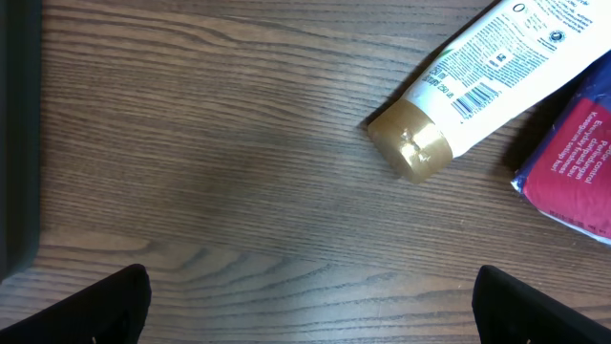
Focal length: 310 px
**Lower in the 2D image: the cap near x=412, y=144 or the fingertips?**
The fingertips are lower in the 2D image.

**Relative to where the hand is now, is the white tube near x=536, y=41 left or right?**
To line up with the white tube near x=536, y=41, the gripper must shift right.

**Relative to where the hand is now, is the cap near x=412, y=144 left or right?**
To line up with the cap near x=412, y=144, the gripper must shift right.

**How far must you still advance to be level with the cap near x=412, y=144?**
The remaining forward travel before the fingers are even with the cap near x=412, y=144 is 3.5 inches.

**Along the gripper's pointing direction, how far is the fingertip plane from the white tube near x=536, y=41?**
Measured along the approach axis, the fingertips are short of the white tube near x=536, y=41 by 4.6 inches.

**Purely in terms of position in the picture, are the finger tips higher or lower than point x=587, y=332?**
In the picture, the finger tips appear higher than point x=587, y=332.

